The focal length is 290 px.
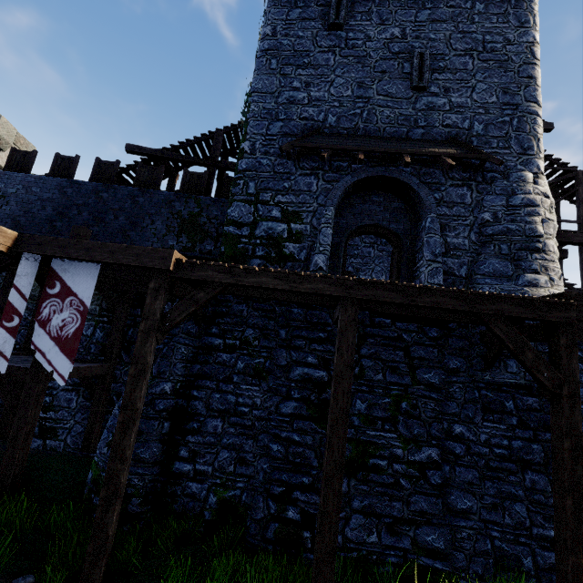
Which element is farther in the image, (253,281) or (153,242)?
(153,242)

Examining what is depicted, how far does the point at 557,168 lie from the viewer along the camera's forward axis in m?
13.5

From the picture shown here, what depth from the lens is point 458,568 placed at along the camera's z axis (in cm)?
618

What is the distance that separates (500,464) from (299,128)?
10997 millimetres

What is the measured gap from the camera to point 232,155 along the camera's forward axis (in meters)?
15.5

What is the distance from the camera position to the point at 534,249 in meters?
8.24

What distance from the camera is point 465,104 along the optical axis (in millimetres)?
9602

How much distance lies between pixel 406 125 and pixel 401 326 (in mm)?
6694

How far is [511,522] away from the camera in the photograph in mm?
6258

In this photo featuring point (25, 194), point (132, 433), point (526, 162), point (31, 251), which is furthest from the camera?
point (25, 194)

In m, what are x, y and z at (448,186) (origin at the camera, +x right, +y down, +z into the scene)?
(4.89, -3.27, 9.07)

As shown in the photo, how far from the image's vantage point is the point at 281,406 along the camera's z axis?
736 cm

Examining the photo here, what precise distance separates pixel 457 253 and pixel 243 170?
7239mm

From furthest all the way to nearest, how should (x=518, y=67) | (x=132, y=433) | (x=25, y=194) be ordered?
(x=25, y=194) > (x=518, y=67) > (x=132, y=433)

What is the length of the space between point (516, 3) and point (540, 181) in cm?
691

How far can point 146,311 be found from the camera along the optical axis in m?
5.96

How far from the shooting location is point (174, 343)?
25.5 ft

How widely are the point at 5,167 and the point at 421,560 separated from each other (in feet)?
67.6

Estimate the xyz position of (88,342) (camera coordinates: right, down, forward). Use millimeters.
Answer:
(-7839, 1990, 11273)

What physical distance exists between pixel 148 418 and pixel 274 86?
1128cm

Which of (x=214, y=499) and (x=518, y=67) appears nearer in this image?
(x=214, y=499)

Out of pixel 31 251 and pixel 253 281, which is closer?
pixel 253 281

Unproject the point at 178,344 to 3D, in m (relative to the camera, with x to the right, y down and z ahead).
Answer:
(-3.00, 1.42, 7.78)
